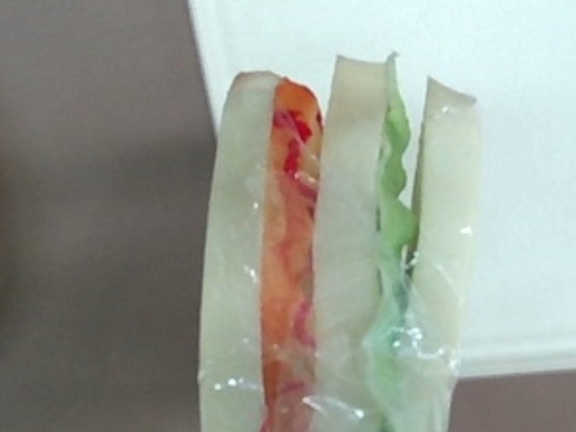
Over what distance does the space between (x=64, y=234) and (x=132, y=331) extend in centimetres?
6.8

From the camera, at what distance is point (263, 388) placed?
111 mm

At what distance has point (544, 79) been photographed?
35.8 cm

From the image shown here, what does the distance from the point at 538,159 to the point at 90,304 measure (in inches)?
10.43

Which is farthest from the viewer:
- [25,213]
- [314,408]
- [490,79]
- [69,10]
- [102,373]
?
[102,373]

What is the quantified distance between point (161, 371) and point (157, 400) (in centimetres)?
2.1

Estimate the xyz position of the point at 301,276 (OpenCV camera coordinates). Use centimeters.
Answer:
(0.2, 0.9, 11.6)

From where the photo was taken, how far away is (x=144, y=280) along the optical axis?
0.435m

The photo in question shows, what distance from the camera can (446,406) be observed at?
11.2 centimetres

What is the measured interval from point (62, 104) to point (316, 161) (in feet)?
1.015

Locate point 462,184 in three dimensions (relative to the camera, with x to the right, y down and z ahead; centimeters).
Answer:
(3.0, -0.5, 12.5)

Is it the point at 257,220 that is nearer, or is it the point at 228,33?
the point at 257,220

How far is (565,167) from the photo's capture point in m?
0.369

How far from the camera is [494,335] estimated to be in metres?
0.406

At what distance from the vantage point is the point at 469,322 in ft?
1.331

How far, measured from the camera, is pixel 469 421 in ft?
1.410

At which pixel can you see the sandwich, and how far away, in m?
(328,367), 0.110 m

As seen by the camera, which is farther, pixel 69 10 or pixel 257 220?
pixel 69 10
